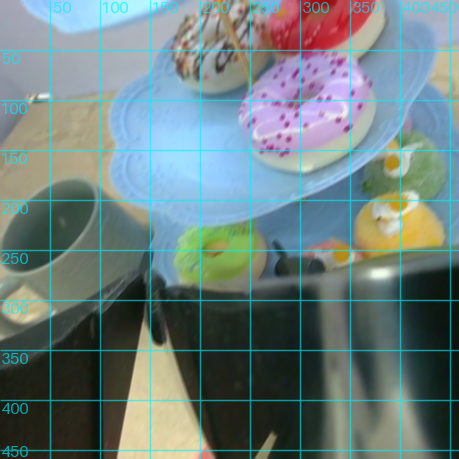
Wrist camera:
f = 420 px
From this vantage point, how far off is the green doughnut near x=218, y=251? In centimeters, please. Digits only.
29.3

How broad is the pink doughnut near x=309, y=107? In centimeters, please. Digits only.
6.5

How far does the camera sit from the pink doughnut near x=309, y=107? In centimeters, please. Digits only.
19.2

